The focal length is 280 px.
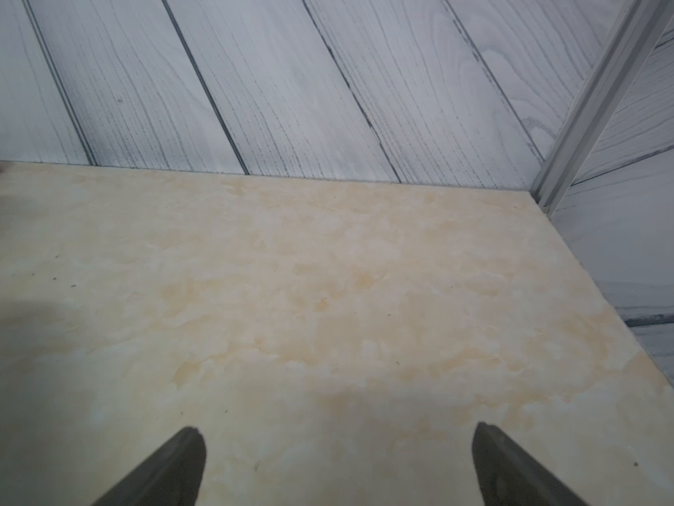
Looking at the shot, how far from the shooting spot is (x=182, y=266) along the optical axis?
273 mm

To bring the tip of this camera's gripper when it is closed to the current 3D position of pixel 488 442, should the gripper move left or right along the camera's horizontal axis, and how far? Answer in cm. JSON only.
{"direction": "right", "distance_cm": 4.3}

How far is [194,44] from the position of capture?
0.35m

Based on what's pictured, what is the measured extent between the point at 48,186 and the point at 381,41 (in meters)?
0.45

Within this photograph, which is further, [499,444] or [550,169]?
[550,169]

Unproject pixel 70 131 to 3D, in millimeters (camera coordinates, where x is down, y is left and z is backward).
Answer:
(-157, 373, -410)

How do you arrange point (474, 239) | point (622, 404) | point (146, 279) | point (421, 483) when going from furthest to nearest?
point (474, 239) > point (146, 279) > point (622, 404) > point (421, 483)

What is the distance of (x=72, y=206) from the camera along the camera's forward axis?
34.0cm

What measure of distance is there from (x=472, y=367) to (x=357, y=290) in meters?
0.11

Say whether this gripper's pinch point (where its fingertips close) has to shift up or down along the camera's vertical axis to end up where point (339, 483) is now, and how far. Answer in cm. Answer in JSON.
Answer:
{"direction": "down", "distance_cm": 6.4}

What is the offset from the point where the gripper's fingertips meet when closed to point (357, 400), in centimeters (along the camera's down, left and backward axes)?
(3.7, -1.2, -9.3)

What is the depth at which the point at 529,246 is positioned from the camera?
0.31 meters

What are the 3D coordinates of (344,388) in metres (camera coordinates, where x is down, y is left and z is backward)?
(0.088, -0.005, -0.191)

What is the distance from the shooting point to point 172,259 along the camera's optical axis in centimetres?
28.0

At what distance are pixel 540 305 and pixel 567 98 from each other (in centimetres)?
26.1

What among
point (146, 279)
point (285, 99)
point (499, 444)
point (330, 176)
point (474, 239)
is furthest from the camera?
point (330, 176)

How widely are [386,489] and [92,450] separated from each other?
0.17 meters

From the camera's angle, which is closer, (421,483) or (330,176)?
(421,483)

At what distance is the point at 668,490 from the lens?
0.500ft

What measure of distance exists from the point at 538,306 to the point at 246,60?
1.326ft

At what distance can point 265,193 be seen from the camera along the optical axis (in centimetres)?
37.1

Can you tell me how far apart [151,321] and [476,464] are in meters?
0.24

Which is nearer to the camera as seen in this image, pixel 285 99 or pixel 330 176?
pixel 285 99

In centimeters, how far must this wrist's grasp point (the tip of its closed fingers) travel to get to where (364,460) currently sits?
9.1

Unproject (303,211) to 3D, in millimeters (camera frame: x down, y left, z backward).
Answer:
(-45, 41, -343)

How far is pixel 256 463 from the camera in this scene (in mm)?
158

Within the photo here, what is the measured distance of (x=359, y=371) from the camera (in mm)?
200
